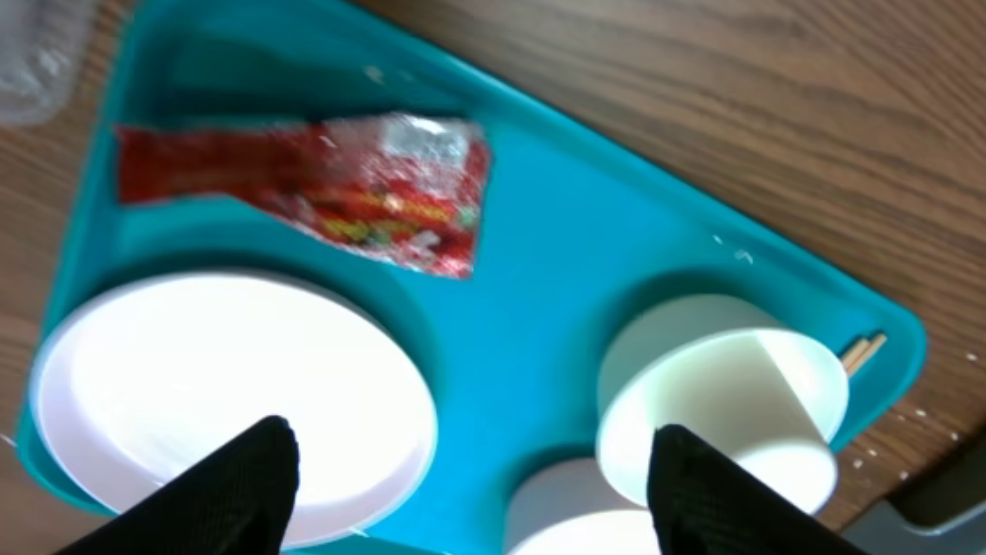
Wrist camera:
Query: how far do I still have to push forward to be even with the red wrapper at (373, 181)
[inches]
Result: 5.7 inches
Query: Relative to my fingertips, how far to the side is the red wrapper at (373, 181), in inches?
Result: left 1.6 inches
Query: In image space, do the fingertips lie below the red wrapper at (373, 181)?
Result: yes
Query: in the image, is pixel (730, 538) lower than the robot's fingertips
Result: yes
